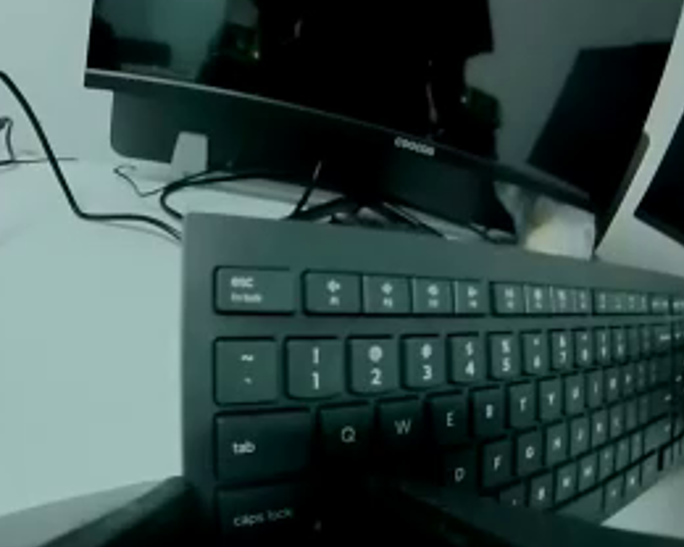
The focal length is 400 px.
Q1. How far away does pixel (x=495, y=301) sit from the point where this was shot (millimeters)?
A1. 115mm

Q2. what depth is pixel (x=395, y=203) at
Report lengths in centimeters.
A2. 53.8cm

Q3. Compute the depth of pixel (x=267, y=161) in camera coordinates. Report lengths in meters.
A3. 0.454m

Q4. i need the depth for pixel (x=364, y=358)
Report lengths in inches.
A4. 3.9in

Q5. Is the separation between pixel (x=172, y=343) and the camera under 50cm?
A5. yes

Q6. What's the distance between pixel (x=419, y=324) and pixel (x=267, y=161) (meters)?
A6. 0.393m

